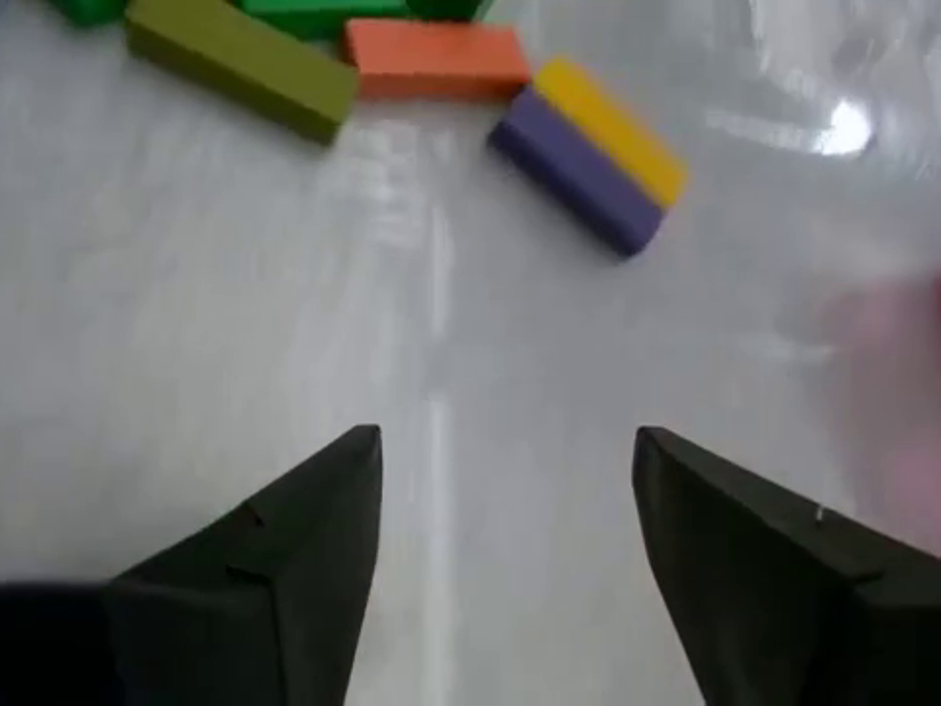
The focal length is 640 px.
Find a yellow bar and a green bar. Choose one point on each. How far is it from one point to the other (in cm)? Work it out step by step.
Yellow bar: at (565, 85), depth ≈ 25.8 cm
Green bar: at (195, 36), depth ≈ 20.3 cm
Offset in the image plane ≈ 13.0 cm
Depth offset = 25.8 − 20.3 = 5.5 cm
Straight-line distance = √(offset in the image plane² + depth offset²) = √(13.0² + 5.5²) = 14.1 cm
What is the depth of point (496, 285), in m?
0.236
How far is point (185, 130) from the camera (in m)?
0.209
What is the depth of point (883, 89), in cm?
38.2
